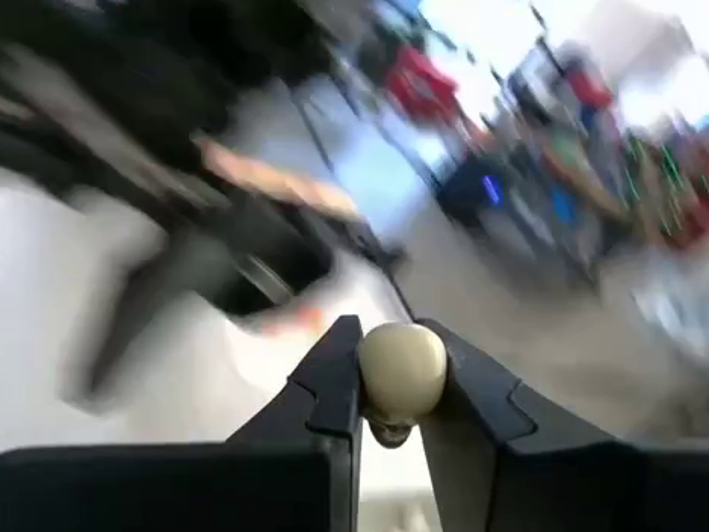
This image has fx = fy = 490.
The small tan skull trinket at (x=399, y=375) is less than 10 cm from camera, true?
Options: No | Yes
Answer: Yes
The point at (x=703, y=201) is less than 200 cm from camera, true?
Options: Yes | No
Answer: No
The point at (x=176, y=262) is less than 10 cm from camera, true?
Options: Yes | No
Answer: No
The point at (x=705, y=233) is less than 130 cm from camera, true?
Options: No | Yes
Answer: No
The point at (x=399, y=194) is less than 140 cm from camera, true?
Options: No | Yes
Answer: No
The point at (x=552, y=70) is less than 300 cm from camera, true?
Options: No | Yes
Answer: No
